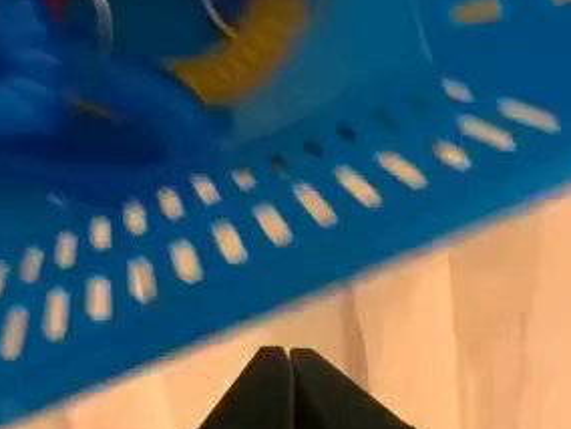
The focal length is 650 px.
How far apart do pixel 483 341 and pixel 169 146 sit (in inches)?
7.23

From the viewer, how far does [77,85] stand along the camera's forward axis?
21.0cm

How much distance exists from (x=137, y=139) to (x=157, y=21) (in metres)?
0.039

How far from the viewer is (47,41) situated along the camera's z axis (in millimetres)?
197

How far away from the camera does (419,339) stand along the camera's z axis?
308 millimetres

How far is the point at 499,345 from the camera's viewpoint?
0.317m

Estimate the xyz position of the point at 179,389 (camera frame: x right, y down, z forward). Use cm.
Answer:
(-4.8, 7.9, 28.8)

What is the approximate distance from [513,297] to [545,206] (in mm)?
44

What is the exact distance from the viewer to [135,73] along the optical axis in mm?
215

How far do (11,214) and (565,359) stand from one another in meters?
0.266

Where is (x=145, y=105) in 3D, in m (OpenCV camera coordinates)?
(-0.047, -0.036, 0.217)

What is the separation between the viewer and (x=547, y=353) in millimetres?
324

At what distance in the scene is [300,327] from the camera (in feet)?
0.965

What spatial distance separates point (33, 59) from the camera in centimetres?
19.5

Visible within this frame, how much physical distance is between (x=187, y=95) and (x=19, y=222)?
7.3cm

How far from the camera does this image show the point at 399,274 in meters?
0.299

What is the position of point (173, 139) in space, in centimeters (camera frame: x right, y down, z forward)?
(-3.8, -2.5, 22.0)

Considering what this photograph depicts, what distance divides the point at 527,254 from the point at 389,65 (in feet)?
0.430
